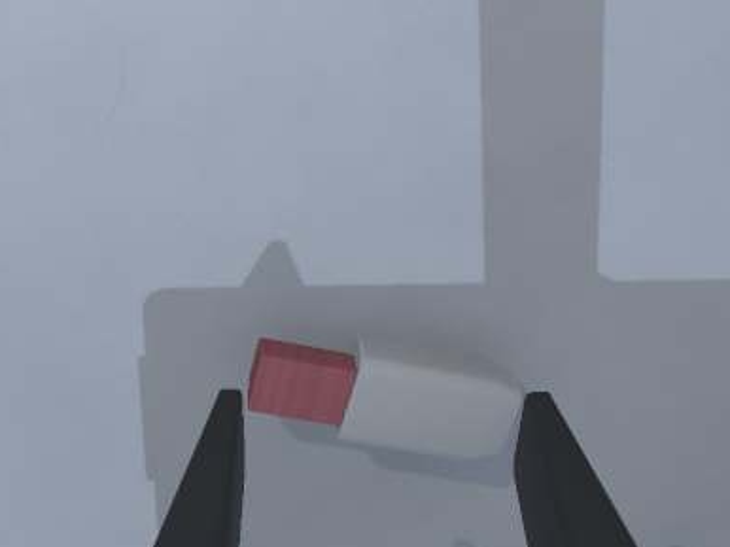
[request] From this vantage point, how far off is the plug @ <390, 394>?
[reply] 0.192 meters
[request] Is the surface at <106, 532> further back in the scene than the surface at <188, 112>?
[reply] Yes
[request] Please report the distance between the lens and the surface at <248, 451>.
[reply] 0.210 meters
